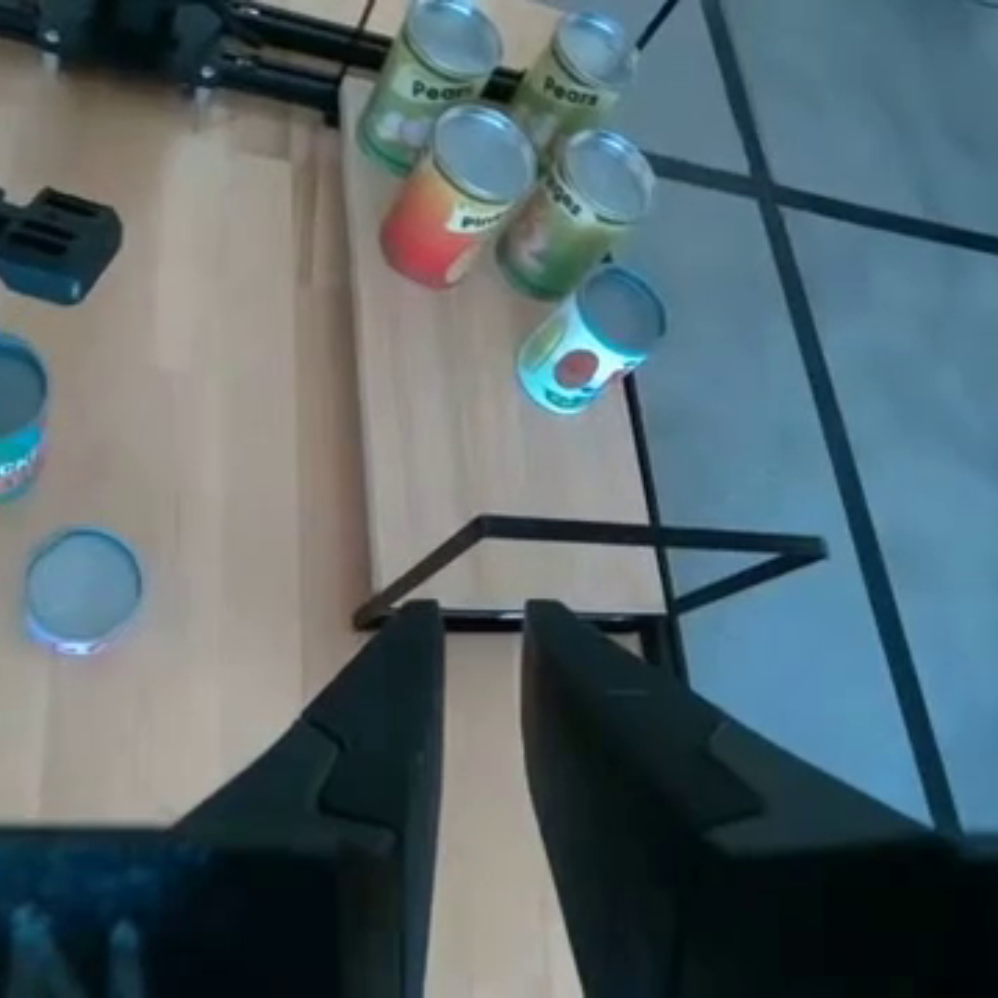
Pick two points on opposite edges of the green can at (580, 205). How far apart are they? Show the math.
Physical span: about 11.8 cm
Edges: (510, 281), (635, 147)
Span in the image = sqrt((635 - 510)^2 + (281 - 147)^2) = 183 px
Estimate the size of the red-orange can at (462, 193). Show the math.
Physical span: about 11.7 cm
Edges: (417, 281), (504, 114)
Span in the image = sqrt((504 - 417)^2 + (281 - 114)^2) = 188 px
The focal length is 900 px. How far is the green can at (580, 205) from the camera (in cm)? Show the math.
Distance = focal length * physical span / span in the image = 900 * 11.8 / 183 = 58.0 cm
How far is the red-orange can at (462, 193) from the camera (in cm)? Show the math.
Distance = focal length * physical span / span in the image = 900 * 11.7 / 188 = 56.0 cm
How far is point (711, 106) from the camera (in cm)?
240.8
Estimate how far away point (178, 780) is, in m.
0.48
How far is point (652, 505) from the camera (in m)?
0.63
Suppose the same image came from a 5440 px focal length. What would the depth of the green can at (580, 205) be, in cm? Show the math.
Distance = focal length * physical span / span in the image = 5440 * 11.8 / 183 = 350.8 cm
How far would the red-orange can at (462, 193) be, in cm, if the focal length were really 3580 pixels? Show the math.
Distance = focal length * physical span / span in the image = 3580 * 11.7 / 188 = 222.8 cm
